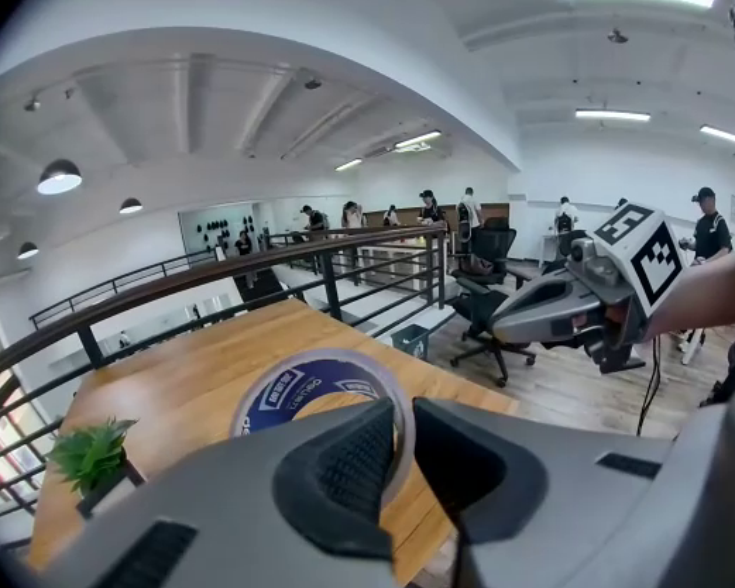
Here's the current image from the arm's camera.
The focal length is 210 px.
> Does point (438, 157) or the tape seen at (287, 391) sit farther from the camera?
point (438, 157)
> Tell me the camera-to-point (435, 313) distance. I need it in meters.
2.13
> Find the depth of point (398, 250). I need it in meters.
2.71
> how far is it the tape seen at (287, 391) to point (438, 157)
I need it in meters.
5.96
